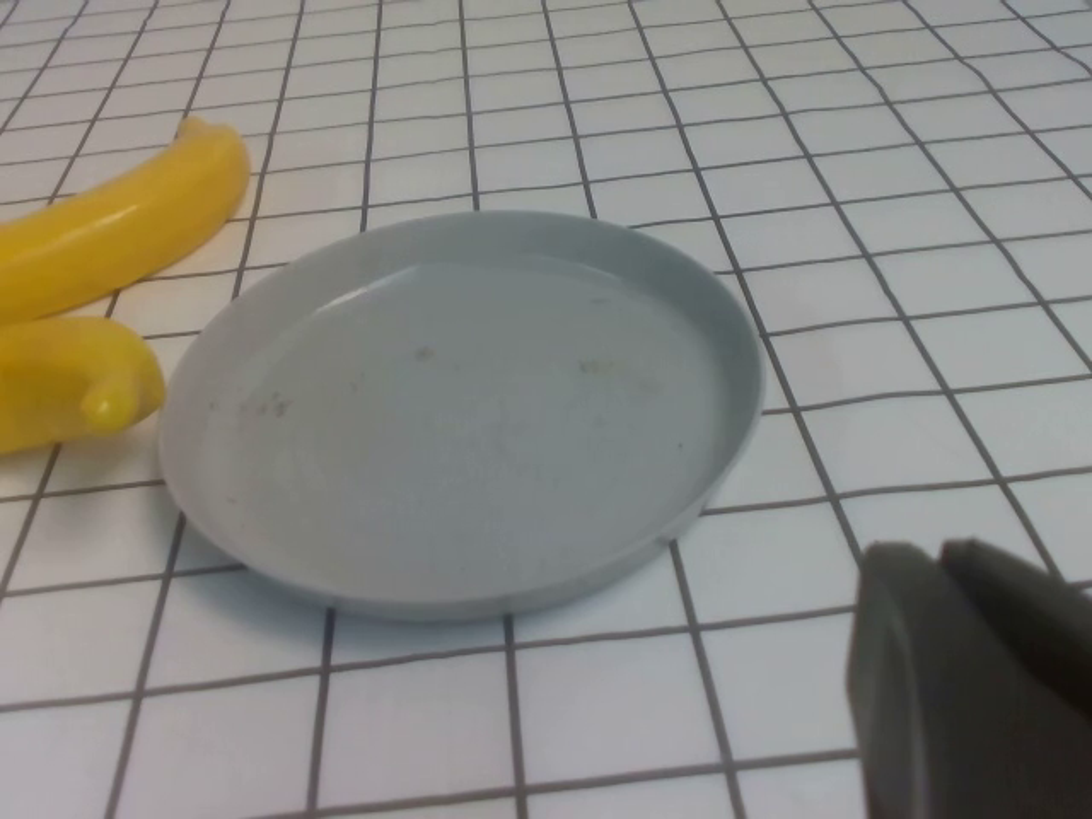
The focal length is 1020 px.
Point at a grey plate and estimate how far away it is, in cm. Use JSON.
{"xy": [463, 412], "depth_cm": 33.1}
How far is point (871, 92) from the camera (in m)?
0.479
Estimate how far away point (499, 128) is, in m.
0.479
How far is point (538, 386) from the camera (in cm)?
33.8
